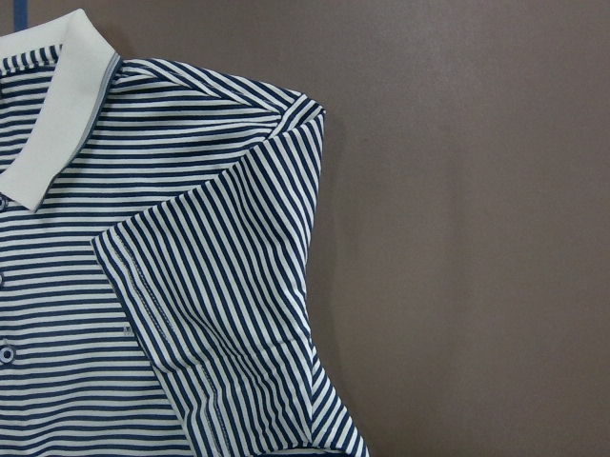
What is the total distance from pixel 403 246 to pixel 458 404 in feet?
0.33

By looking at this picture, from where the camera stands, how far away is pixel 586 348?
256 millimetres

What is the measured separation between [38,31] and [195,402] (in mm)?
258

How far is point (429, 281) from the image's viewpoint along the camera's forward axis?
26.5 centimetres

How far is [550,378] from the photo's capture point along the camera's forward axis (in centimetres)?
25.7

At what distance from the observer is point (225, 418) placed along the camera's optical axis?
0.27m

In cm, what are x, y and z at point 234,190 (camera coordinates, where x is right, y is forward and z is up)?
(-4.4, 27.1, 2.2)

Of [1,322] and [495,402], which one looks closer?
[495,402]

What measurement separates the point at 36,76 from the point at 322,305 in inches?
9.27

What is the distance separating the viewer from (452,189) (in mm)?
265

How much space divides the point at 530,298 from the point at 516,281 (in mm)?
13

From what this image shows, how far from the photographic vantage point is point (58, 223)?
0.932ft

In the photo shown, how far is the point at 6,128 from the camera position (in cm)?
29.1

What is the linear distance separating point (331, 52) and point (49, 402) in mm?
284

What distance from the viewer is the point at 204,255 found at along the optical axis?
0.27 meters

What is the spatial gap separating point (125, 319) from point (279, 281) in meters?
0.10

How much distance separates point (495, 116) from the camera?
0.867ft

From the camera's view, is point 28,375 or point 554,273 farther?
point 28,375

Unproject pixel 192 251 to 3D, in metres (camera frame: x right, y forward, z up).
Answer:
(-0.071, 0.275, -0.015)

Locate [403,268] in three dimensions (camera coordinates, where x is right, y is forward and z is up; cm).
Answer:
(5.9, 26.7, -2.5)
